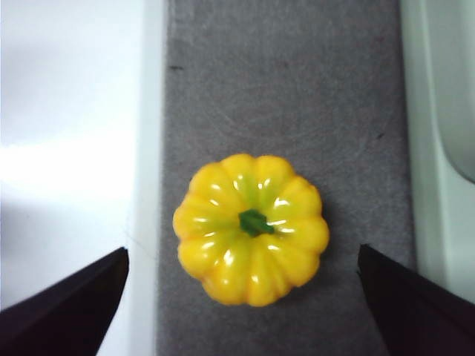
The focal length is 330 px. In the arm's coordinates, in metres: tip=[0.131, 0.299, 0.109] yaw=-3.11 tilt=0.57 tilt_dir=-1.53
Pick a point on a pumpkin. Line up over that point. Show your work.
Pumpkin: pixel (251, 231)
Going straight down, the gripper lands at: (244, 254)
Offset right in the picture ≈ 0.002 m
Offset up in the picture ≈ 0.011 m
Picture right, in the arm's axes = (cos(yaw), sin(yaw)) = (cos(-3.11), sin(-3.11)) = (-1.000, -0.032)
Picture up, in the arm's axes = (-sin(yaw), cos(yaw)) = (0.032, -1.000)
Move = offset right × picture right + offset up × picture up = 0.002 × (-1.000, -0.032) + 0.011 × (0.032, -1.000) = (-0.002, -0.011) m
Goal = tip + move = (0.131, 0.299) + (-0.002, -0.011) = (0.129, 0.288) m
Distance to move = √((-0.002)² + (-0.011)²) = 0.011 m
Lined up before moving (within 0.02 m)? 0.011 < 0.02, so yes
